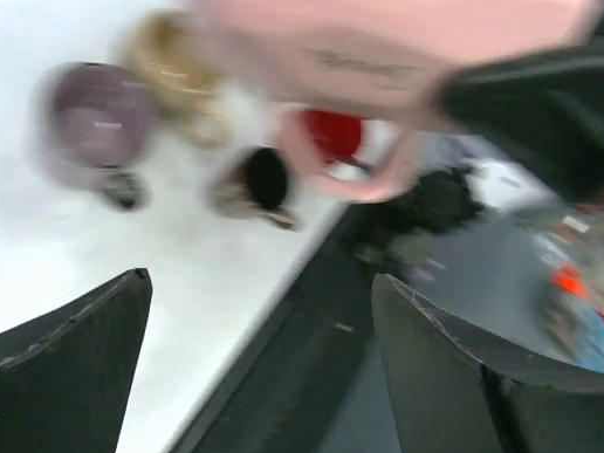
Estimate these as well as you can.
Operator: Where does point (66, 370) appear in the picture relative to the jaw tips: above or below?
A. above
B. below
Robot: B.
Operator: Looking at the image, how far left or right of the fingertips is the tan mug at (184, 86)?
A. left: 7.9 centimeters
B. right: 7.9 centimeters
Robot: A.
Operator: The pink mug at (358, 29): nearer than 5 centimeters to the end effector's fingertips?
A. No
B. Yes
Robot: A.
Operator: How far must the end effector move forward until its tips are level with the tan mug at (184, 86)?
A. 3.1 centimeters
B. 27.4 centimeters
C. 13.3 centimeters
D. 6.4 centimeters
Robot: B.
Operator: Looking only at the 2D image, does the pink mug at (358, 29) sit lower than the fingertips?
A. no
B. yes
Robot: A.
